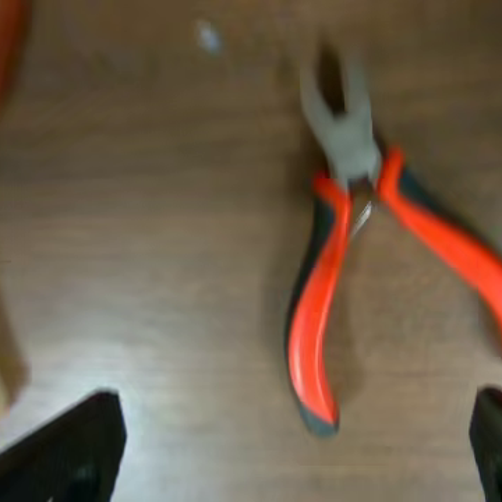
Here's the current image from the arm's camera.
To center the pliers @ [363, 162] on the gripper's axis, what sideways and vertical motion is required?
Right: 1.7 centimeters, up: 4.1 centimeters.
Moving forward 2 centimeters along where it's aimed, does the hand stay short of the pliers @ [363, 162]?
Yes.
